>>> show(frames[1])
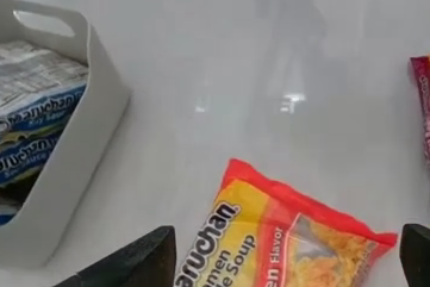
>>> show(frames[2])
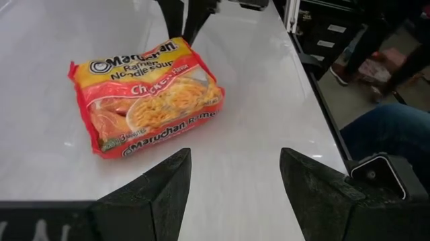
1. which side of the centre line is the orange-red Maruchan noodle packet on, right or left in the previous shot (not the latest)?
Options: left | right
right
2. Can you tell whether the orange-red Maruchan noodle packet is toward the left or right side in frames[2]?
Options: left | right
left
